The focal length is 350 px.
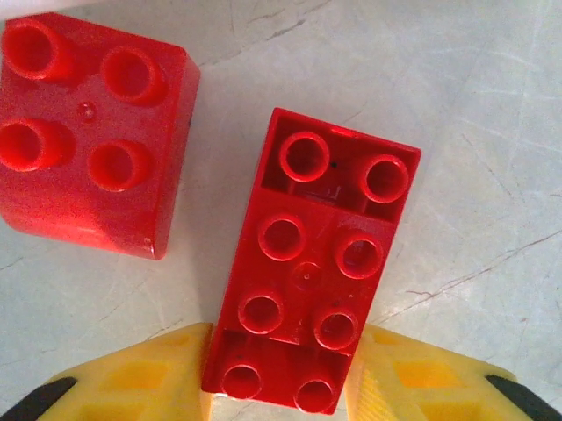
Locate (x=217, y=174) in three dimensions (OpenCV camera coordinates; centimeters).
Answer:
(-1.5, -0.9, 8.6)

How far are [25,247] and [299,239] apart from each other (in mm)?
71

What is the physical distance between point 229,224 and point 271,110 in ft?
0.100

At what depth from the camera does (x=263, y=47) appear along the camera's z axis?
8.1 cm

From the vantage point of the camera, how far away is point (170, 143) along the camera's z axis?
0.067 metres

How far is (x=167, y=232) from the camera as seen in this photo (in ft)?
0.277

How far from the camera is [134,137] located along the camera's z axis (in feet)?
0.210

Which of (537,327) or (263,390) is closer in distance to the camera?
(263,390)

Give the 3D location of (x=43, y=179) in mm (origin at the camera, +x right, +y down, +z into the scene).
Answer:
(-43, -6, 63)

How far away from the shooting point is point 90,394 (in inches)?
2.29

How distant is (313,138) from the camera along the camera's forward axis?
6.4 cm

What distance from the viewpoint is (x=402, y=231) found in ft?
0.303

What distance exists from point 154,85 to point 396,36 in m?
0.059

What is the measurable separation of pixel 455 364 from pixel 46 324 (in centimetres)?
9.9

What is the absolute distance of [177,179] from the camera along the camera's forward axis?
0.270 feet

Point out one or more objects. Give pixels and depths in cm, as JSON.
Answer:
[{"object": "long red lego", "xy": [320, 264], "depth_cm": 7.1}, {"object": "square red lego", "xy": [92, 132], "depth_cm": 6.3}]

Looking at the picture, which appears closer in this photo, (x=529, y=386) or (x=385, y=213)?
(x=385, y=213)
